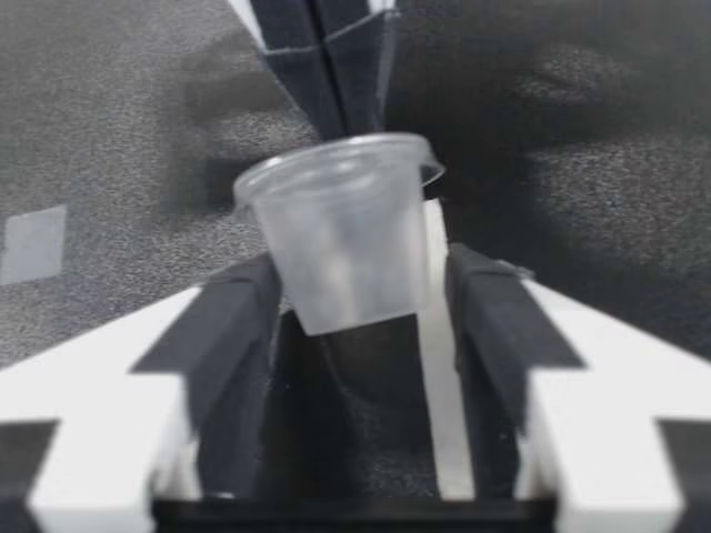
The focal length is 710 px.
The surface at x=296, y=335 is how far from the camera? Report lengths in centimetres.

15.6

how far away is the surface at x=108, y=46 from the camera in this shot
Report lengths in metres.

0.203

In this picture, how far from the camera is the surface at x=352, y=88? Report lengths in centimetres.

12.1

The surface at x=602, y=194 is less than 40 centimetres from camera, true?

yes

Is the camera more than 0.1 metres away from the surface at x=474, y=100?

yes

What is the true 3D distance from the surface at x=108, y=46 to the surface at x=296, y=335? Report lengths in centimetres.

10.9

